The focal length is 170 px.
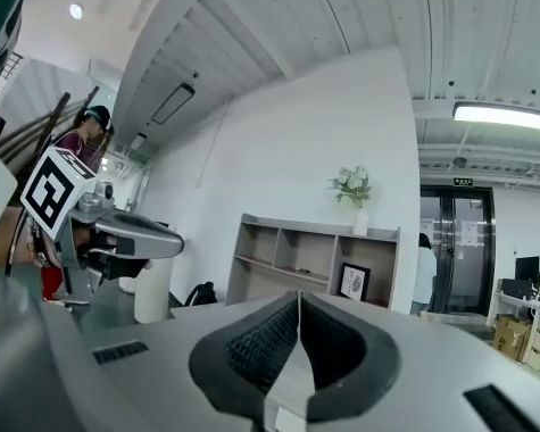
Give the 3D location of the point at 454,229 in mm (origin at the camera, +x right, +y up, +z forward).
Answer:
(3647, -333, 2293)

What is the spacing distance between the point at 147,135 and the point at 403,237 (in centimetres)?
500.2

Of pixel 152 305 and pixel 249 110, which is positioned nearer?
pixel 152 305

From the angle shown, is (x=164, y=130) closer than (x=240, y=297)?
No

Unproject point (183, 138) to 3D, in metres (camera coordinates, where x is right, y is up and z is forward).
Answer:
(-1.666, 1.431, 2.974)

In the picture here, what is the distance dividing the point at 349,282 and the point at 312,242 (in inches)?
12.28

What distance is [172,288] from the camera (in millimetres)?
1871

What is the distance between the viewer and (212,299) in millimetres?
1187

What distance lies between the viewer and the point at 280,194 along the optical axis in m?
1.177

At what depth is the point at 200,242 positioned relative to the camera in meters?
1.671

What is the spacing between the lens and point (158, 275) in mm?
1343

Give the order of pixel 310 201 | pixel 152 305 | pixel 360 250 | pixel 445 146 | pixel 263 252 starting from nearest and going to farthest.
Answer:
pixel 360 250 < pixel 310 201 < pixel 263 252 < pixel 152 305 < pixel 445 146

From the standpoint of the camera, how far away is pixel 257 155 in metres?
1.445

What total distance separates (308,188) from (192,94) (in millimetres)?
1889

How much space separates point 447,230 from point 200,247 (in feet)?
14.009

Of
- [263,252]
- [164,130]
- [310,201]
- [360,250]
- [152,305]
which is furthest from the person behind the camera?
[164,130]

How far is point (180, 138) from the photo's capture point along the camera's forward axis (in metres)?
3.112

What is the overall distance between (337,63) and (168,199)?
279.8 centimetres

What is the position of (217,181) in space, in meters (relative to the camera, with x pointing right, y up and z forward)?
(-0.537, 0.347, 1.728)

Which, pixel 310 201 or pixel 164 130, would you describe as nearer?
pixel 310 201

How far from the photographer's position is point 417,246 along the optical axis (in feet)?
1.978

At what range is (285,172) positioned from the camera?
1197mm

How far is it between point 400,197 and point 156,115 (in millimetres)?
3241
